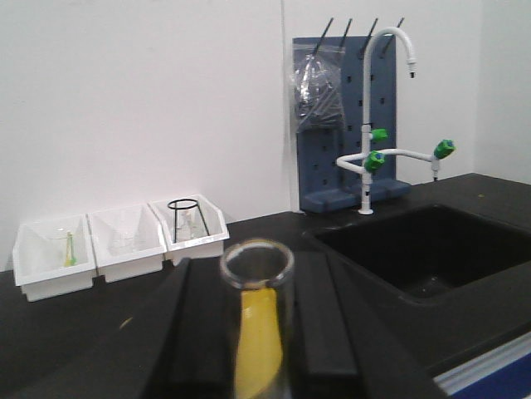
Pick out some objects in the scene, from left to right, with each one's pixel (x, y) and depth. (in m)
white plastic bin: [51, 258], 1.025 m
white plastic bin: [129, 242], 1.121 m
black metal ring stand: [172, 204], 1.143 m
white plastic bin: [211, 245], 1.027 m
yellow green plastic stick: [259, 352], 0.093 m
clear plastic bag: [317, 76], 1.239 m
blue drying rack: [323, 186], 1.377 m
white lab faucet: [364, 163], 1.074 m
black sink: [433, 250], 1.370 m

